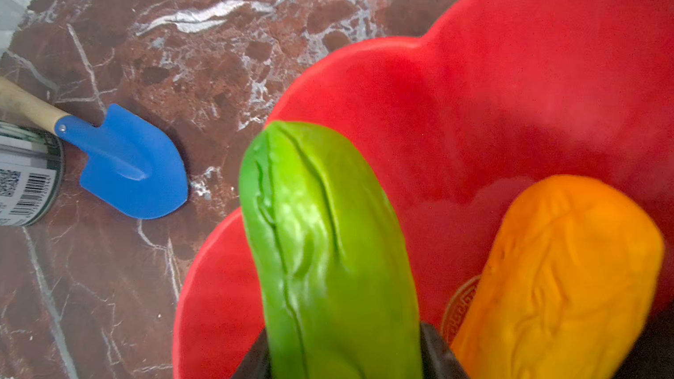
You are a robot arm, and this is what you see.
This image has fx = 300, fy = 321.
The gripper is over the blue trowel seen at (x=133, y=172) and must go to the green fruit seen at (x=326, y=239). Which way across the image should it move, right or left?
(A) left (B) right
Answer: B
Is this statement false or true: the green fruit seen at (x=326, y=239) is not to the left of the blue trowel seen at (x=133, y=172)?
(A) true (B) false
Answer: A
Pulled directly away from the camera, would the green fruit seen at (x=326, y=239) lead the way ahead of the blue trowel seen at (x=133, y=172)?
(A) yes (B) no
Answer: B
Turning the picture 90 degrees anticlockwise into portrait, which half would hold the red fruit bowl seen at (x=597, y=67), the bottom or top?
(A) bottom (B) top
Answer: B
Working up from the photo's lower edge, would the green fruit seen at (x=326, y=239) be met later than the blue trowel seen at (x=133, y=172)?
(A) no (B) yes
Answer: A
